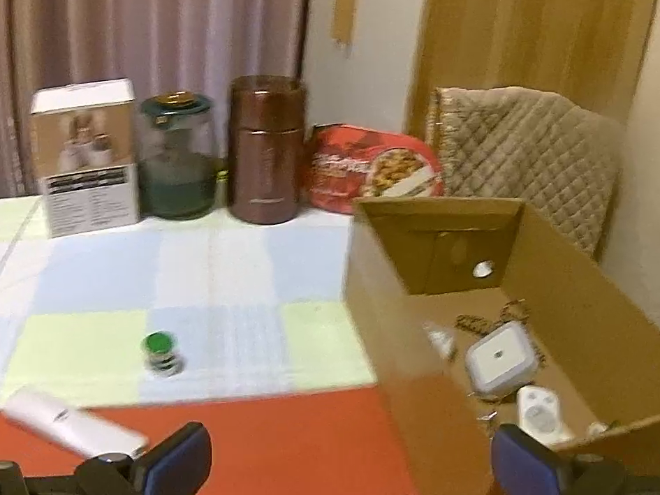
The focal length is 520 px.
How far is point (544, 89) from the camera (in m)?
0.854
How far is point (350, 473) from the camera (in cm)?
41.6
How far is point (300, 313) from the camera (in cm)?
57.5
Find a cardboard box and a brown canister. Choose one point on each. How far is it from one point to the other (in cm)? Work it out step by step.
Cardboard box: at (84, 165), depth ≈ 59.9 cm
Brown canister: at (267, 105), depth ≈ 63.4 cm
Gap in the image plane ≈ 24.9 cm
Depth gap = 63.4 - 59.9 = 3.5 cm
Total distance = sqrt(gap in the image plane^2 + depth gap^2) = sqrt(24.9^2 + 3.5^2) = 25.1 cm
